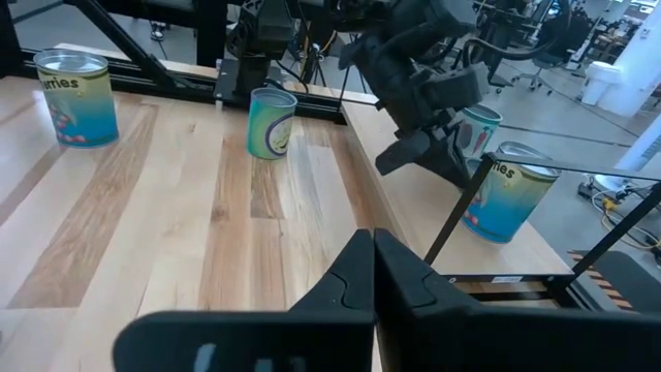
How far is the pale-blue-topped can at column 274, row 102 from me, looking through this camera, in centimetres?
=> 47.4 cm.
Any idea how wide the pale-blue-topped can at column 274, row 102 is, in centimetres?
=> 6.0 cm.
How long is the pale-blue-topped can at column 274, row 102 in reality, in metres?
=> 0.103 m.
